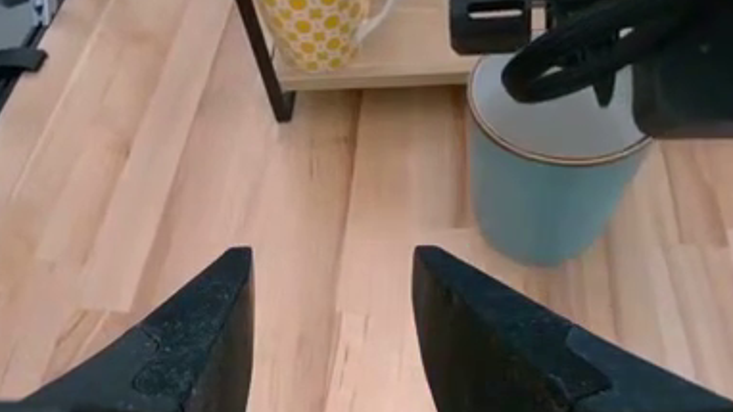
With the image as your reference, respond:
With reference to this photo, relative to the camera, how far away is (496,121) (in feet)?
1.054

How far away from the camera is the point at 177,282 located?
42.1 centimetres

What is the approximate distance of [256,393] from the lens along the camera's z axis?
1.233 ft

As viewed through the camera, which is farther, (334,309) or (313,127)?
(313,127)

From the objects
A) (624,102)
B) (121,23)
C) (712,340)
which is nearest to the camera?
(624,102)

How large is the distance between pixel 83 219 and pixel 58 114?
0.417ft

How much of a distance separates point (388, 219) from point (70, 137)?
28.5 centimetres

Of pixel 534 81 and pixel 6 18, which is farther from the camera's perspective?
pixel 6 18

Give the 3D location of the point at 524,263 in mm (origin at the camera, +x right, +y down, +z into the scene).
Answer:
(96, 35, 409)

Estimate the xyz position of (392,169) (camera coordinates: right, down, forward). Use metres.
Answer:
(0.017, -0.027, 0.458)

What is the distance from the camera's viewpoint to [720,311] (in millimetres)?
384

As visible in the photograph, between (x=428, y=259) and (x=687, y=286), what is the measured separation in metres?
0.340

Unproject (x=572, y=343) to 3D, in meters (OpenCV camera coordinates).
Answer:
(0.023, 0.015, 0.075)

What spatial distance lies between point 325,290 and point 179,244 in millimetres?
113

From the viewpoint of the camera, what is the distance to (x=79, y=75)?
1.803ft

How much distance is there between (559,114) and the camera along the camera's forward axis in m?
0.320

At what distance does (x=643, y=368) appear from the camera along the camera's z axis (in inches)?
2.77

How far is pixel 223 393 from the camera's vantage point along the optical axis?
7.6 centimetres

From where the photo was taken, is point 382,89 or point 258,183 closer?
point 258,183

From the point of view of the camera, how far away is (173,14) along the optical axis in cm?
58.4

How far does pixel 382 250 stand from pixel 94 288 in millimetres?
203

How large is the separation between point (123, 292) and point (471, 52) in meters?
0.287

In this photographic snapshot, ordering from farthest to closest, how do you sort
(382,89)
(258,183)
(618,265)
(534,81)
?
(382,89), (258,183), (618,265), (534,81)
